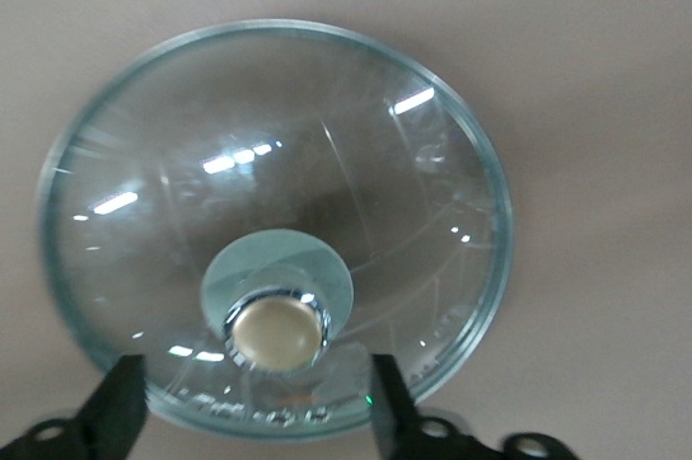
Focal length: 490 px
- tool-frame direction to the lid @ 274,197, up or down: up
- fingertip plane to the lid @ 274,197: 9.5 centimetres
